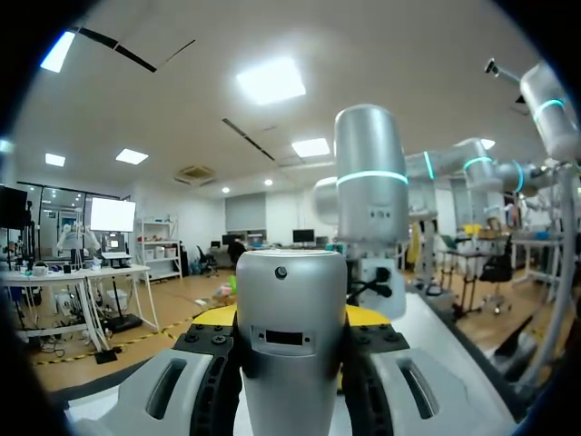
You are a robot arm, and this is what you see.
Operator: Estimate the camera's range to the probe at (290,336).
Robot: 0.07 meters
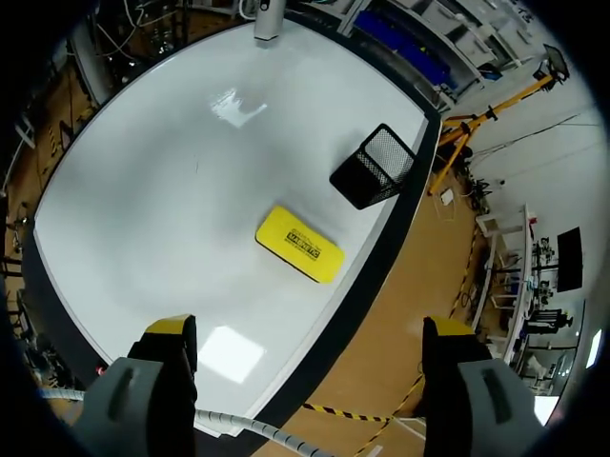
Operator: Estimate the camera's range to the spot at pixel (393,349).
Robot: 1.18 meters
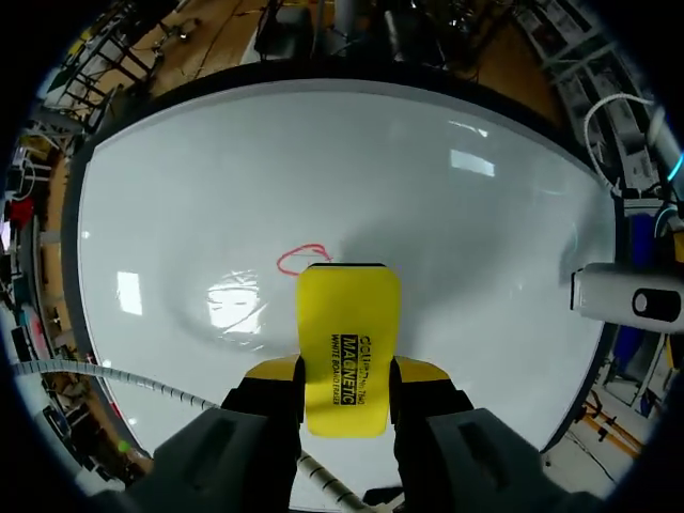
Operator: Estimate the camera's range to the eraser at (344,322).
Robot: 0.09 meters
